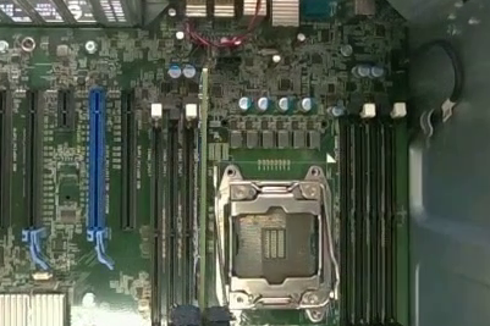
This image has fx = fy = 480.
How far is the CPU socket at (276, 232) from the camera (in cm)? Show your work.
Actual span: about 8.2 cm
Endpoints: (276, 181), (276, 308)
Span in the image = 308 - 181 = 127 px
Distance from the camera = focal length * actual span / span in the image = 480 * 8.2 / 127 = 31.0 cm
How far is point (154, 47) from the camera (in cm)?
31.9
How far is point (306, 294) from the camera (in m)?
0.313
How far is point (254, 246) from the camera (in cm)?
31.4
